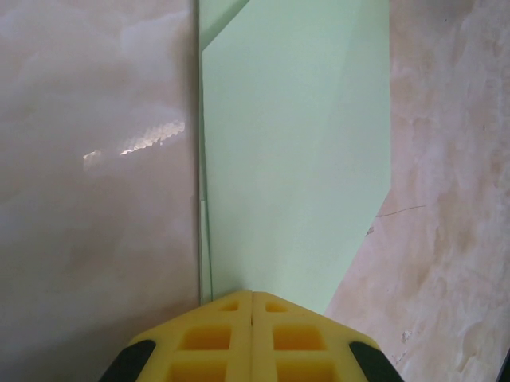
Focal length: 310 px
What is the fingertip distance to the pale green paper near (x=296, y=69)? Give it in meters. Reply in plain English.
Right now, the pale green paper near (x=296, y=69) is 0.08 meters from the gripper tips.

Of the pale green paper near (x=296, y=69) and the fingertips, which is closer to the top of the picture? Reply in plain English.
The pale green paper near (x=296, y=69) is nearer the top of the picture than the fingertips.

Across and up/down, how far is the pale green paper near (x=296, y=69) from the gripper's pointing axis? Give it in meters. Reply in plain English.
To line the gripper up with the pale green paper near (x=296, y=69) in its own frame, it should move 0.01 meters right and 0.06 meters up.

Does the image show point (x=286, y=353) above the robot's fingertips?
No.

